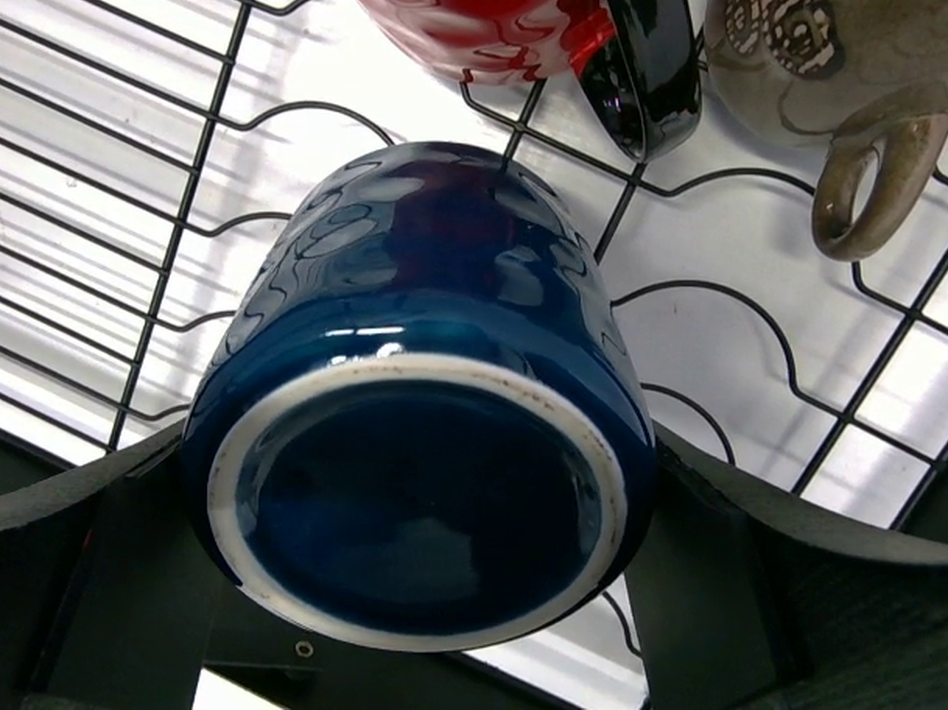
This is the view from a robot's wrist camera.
After a horizontal flip of the picture, would the tan cup seen at (827, 52) sit further to the right or left than the glossy dark blue ceramic mug seen at (419, 469)?
left

Going sideways from the left border of the picture to the tan cup seen at (827, 52), would the path cross the red mug seen at (492, 24)'s horizontal position?
yes

If pixels are streamed from the bottom row upward, does the glossy dark blue ceramic mug seen at (419, 469) arrive before the red mug seen at (492, 24)?
yes

If the image were displayed upside down on a monitor, which of the tan cup seen at (827, 52) or the glossy dark blue ceramic mug seen at (419, 469) would a viewer see further down the screen?
the tan cup

